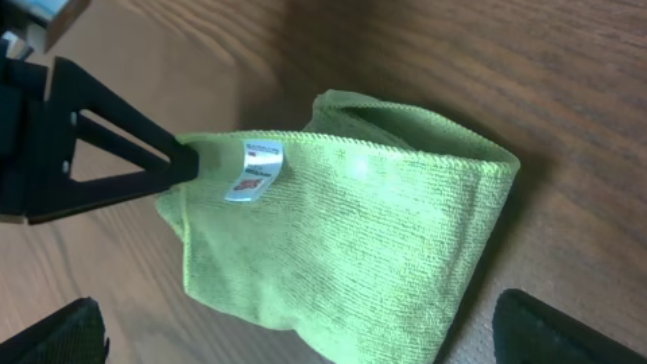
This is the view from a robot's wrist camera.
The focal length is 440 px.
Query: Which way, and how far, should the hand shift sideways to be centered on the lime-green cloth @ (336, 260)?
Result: right by 22 millimeters
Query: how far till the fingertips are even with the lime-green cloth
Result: around 101 millimeters
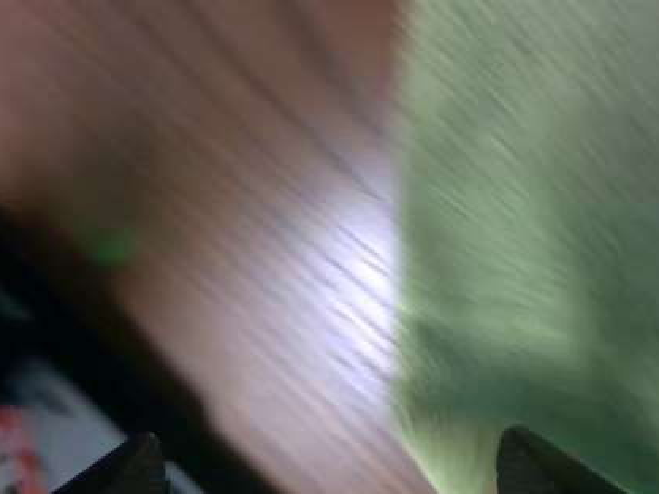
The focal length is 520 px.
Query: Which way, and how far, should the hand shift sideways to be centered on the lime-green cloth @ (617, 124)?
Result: right by 66 millimeters
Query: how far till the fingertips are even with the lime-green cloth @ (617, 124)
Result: around 47 millimeters
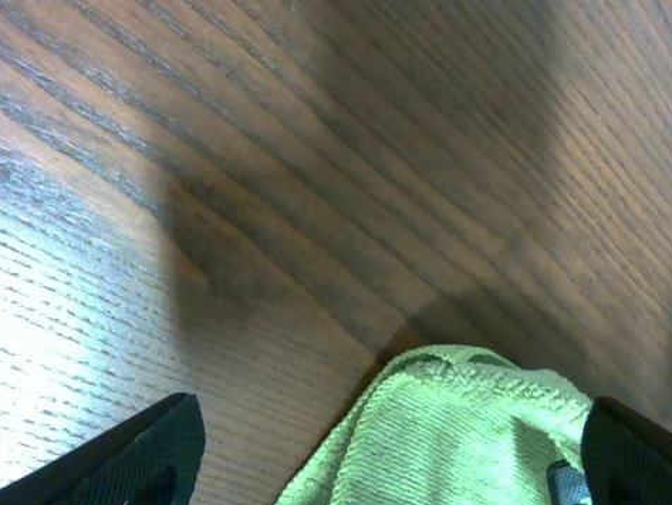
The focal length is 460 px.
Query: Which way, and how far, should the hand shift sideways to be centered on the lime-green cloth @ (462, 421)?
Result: right by 29 millimeters
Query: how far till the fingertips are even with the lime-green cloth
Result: around 62 millimeters
